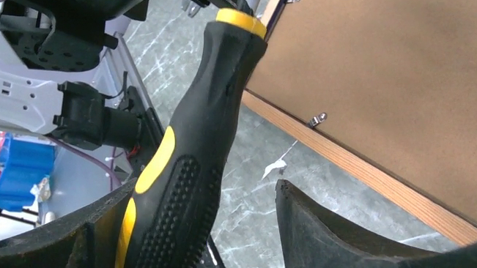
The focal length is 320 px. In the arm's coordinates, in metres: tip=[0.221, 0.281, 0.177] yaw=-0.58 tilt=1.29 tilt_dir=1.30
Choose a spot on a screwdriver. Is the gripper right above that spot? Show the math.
Screwdriver: at (169, 216)
Where the gripper would land: (363, 209)
Gap right in the image ≈ 0.031 m, after correcting for the viewing angle (in raw pixels, the point is left of the landing spot)
Gap up in the image ≈ -0.018 m
Image right, in the arm's axes = (cos(yaw), sin(yaw)) = (cos(-0.58), sin(-0.58)) = (0.836, -0.548)
Image up, in the arm's axes = (-sin(yaw), cos(yaw)) = (0.548, 0.836)
Move = gap right × image right + gap up × image up = 0.031 × (0.836, -0.548) + (-0.018) × (0.548, 0.836) = (0.016, -0.032) m
New position = tip + move = (0.221, 0.281) + (0.016, -0.032) = (0.237, 0.249) m
Length of the move = √(0.016² + (-0.032)²) = 0.036 m
Lined up (within 0.02 m)? 0.036 ≥ 0.02, so no
